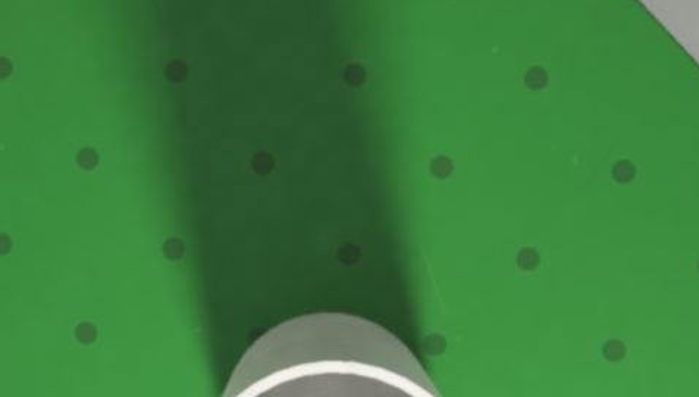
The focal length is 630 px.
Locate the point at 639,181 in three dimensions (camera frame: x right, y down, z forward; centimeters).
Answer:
(11.4, -0.6, 26.2)

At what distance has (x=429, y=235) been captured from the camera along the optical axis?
25.7cm

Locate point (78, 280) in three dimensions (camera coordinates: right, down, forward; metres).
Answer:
(-0.111, 0.033, 0.248)

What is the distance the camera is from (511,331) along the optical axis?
0.848 feet

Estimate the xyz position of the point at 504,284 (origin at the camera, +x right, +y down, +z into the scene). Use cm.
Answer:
(6.2, 3.5, 25.8)

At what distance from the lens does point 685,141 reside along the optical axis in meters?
0.263

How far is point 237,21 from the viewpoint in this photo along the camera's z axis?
252 millimetres

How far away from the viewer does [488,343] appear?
0.258 m

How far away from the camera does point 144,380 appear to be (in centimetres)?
24.9

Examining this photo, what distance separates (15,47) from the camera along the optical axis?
247 mm

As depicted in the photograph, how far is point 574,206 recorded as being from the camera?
260 millimetres

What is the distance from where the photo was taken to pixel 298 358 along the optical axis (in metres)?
0.185
